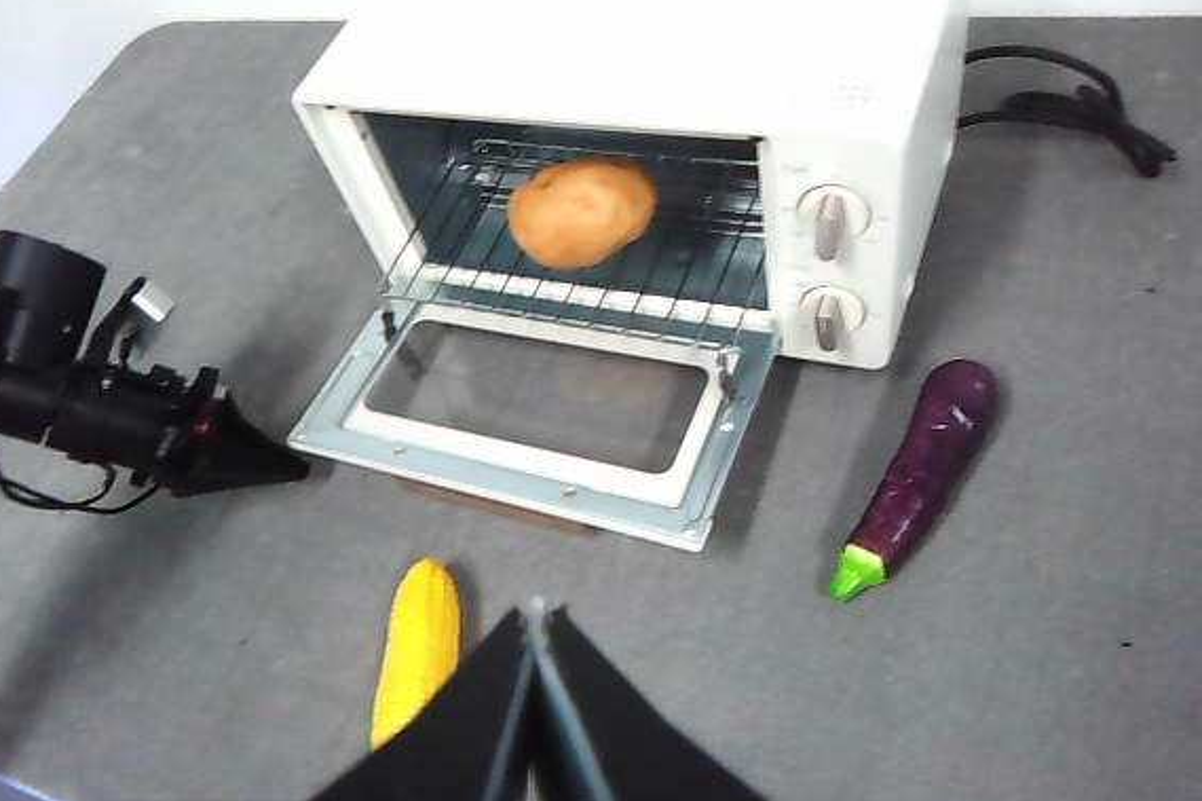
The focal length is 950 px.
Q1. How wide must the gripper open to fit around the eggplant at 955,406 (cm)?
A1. 3.5 cm, roughly.

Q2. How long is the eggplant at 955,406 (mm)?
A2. Maybe 152 mm.

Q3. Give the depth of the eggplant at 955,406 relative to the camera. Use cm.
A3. 54.3 cm, roughly.

